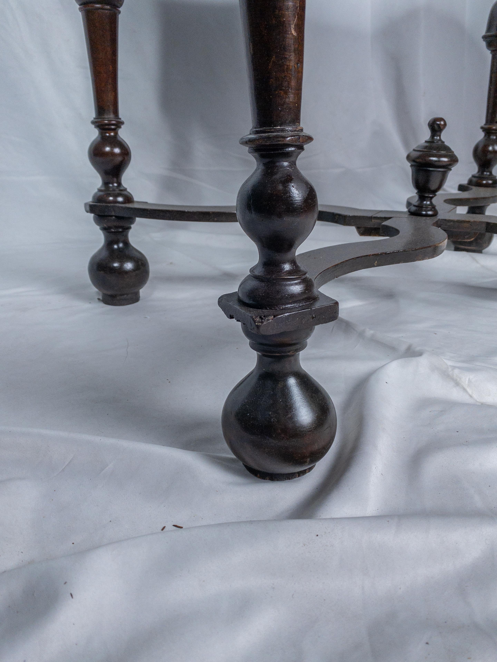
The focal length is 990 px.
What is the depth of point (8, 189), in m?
1.547
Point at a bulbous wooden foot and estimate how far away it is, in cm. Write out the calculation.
Pixel: (278, 411)
Edge pixels: (278, 334), (279, 480)
Apparent size = sqrt((279 - 278)^2 + (480 - 334)^2) = 146 px
Real size: about 11.5 cm
Distance = focal length * real size / apparent size = 990 * 11.5 / 146 = 78.0 cm
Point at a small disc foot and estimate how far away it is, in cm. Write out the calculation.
Pixel: (277, 475)
Edge pixels: (247, 471), (311, 471)
Apparent size = 311 - 247 = 64 px
Real size: about 5.2 cm
Distance = focal length * real size / apparent size = 990 * 5.2 / 64 = 80.4 cm
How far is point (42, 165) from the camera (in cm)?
156.6
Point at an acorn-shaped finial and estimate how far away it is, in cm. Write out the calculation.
Pixel: (430, 168)
Edge pixels: (421, 215), (440, 117)
Apparent size = sqrt((440 - 421)^2 + (215 - 117)^2) = 100 px
Real size: about 11.7 cm
Distance = focal length * real size / apparent size = 990 * 11.7 / 100 = 115.8 cm
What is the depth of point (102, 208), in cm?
116.6
